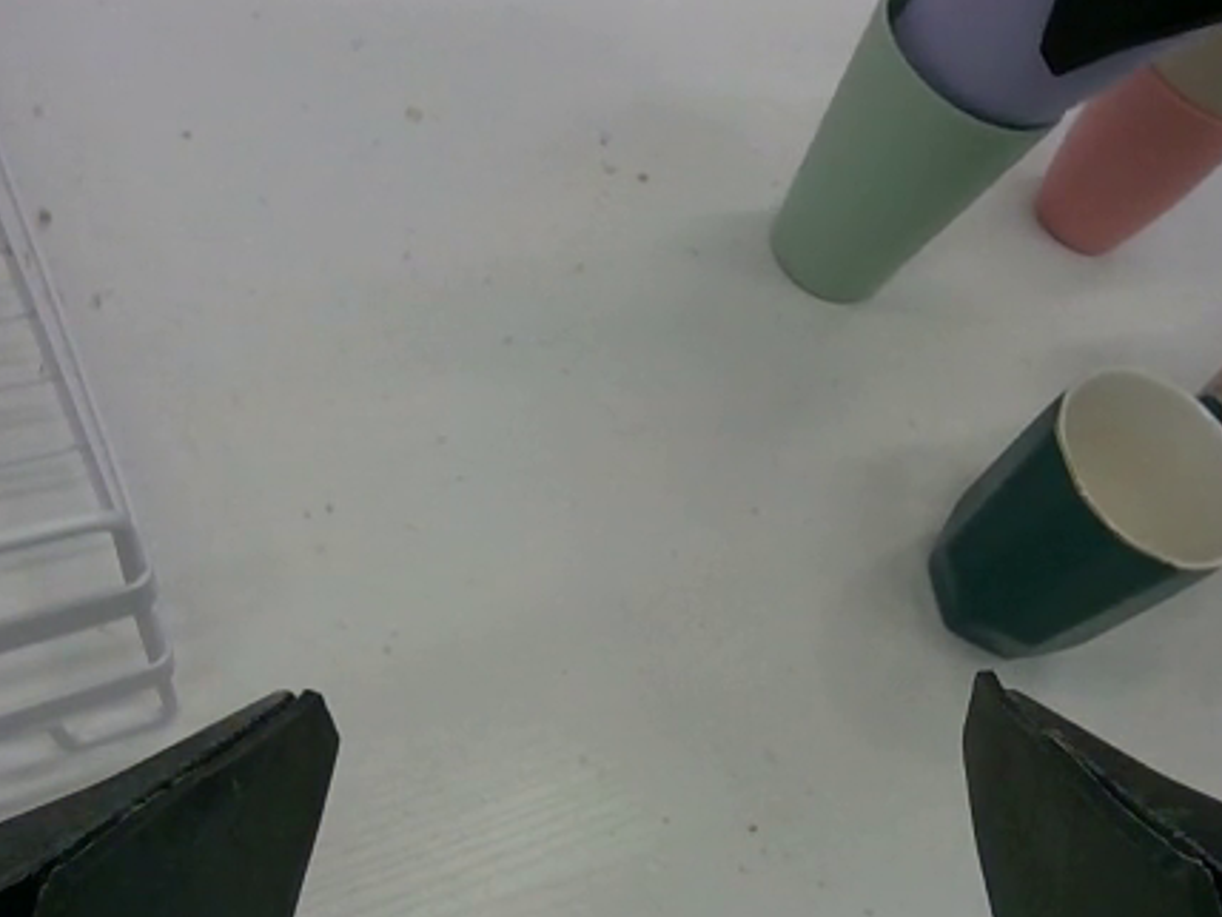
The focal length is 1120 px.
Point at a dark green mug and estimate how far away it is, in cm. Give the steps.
Position in the image: (1118, 502)
Edge pixels: (1029, 425), (1134, 614)
Apparent size = √((1134 - 1029)² + (614 - 425)²) = 216 px
Actual size ≈ 7.8 cm
Distance from the camera = focal length · actual size / apparent size = 1120 · 7.8 / 216 = 40.4 cm
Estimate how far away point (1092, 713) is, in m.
0.476
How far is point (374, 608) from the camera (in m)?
0.392
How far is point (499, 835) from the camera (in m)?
0.372
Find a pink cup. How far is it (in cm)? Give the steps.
Position in the image: (1143, 146)
Edge pixels: (1048, 231), (1189, 102)
Apparent size = √((1189 - 1048)² + (231 - 102)²) = 191 px
Actual size ≈ 10.0 cm
Distance from the camera = focal length · actual size / apparent size = 1120 · 10.0 / 191 = 58.6 cm
